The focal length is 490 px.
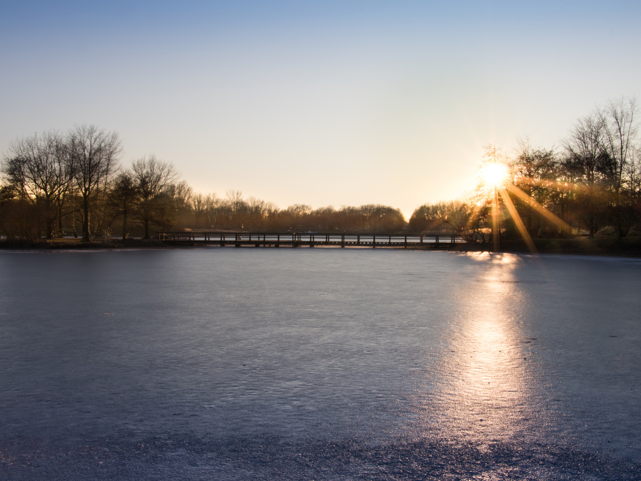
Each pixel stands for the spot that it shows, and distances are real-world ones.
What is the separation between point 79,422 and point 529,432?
3.78m

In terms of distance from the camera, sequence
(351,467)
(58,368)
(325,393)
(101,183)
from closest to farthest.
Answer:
(351,467), (325,393), (58,368), (101,183)

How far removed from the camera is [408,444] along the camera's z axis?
381 centimetres

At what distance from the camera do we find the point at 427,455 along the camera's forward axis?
12.0 feet

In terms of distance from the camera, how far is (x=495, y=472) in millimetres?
3393

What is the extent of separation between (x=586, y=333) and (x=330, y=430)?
5.75 meters

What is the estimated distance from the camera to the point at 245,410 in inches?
177

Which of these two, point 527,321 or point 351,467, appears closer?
point 351,467

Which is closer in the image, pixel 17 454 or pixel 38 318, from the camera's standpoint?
pixel 17 454

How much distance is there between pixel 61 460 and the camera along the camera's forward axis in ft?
11.8

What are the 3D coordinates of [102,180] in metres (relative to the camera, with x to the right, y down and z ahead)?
(-22.02, -6.09, 49.97)

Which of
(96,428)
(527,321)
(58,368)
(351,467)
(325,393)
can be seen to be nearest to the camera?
(351,467)

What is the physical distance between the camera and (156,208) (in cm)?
4720

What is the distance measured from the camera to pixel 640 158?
151 feet

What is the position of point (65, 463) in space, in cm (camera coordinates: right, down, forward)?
(-183, 160, 355)

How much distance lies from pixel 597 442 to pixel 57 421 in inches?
176

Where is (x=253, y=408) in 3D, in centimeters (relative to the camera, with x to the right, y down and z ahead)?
(-62, 155, 456)

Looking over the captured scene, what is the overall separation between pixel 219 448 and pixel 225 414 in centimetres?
65

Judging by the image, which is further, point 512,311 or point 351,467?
point 512,311

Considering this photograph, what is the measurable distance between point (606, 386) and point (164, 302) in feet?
29.0

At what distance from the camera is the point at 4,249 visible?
34785 millimetres

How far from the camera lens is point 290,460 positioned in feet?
11.7

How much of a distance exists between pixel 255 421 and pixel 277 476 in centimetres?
95
